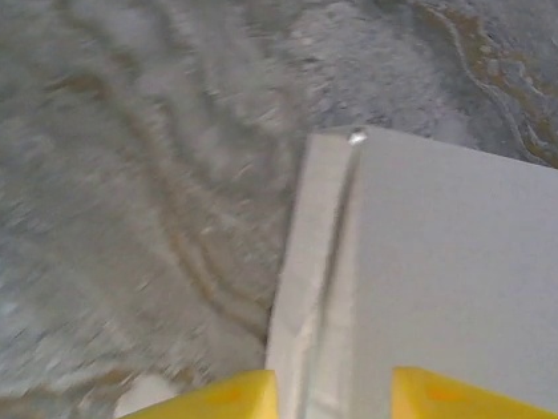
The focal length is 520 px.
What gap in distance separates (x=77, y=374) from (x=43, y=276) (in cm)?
2.9

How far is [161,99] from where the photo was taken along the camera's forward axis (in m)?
0.14

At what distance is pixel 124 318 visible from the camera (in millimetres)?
149

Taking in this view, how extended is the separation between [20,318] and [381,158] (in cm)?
11.1

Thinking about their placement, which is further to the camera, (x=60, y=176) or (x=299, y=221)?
(x=299, y=221)

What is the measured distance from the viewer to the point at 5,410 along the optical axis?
0.14 meters

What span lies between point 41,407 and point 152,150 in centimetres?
7.5

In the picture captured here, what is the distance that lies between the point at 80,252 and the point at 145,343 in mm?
32

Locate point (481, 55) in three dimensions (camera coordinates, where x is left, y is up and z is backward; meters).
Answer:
(-0.070, 0.053, -0.172)

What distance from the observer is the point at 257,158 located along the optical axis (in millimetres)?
154

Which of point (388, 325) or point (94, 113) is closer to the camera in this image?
point (94, 113)

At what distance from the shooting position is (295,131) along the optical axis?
15.6cm

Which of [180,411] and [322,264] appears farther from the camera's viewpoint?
[322,264]

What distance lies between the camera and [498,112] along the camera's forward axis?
0.18 metres

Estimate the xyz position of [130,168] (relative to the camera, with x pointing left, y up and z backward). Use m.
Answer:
(0.039, 0.011, -0.143)

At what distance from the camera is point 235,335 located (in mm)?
161

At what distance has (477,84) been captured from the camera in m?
0.17
